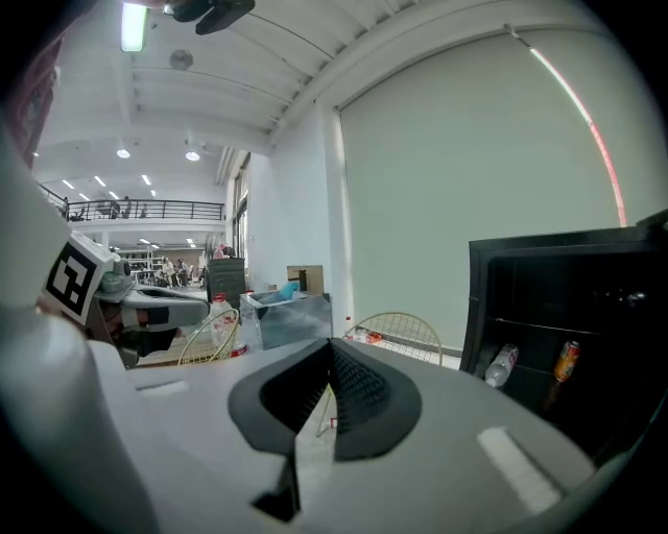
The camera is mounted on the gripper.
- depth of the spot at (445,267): 766 millimeters
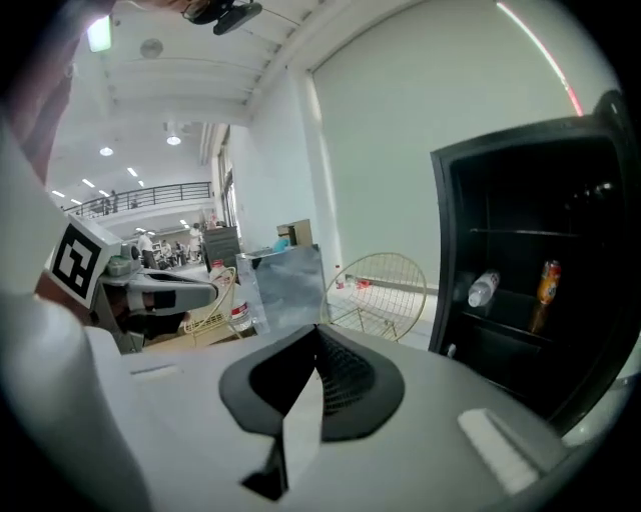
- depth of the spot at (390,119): 732 millimeters
